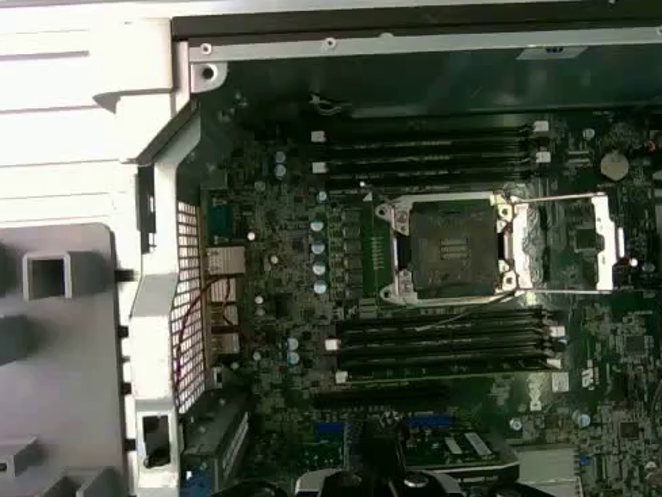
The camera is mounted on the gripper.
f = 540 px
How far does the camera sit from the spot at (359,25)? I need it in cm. I'd estimate 21.3 cm.
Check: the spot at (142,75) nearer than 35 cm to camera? Yes.
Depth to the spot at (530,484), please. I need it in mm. 356 mm or so.
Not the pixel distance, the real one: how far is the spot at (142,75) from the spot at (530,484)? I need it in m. Close to 0.338 m.
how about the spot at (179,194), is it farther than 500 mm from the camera No.
